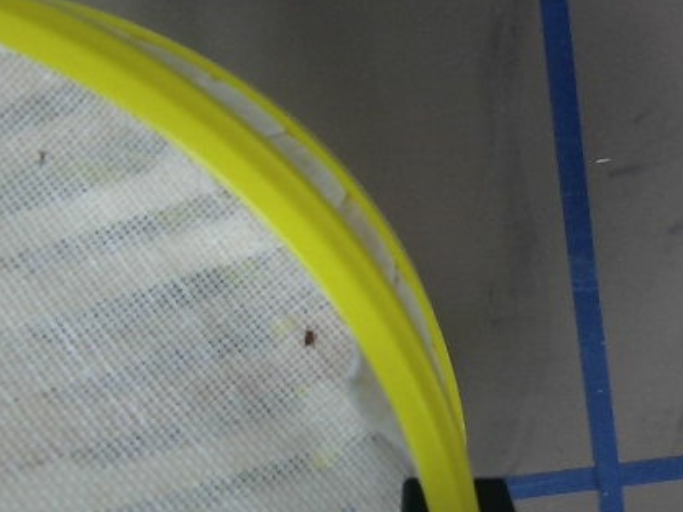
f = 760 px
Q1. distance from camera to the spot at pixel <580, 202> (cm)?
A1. Around 28 centimeters.

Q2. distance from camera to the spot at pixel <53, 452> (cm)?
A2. Around 17 centimeters.

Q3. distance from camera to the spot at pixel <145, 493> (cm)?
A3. Around 17 centimeters.

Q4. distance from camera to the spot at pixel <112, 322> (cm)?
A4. Around 17 centimeters.

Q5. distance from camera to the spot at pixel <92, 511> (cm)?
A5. Around 17 centimeters.

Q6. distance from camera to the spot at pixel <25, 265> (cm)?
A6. Around 17 centimeters.

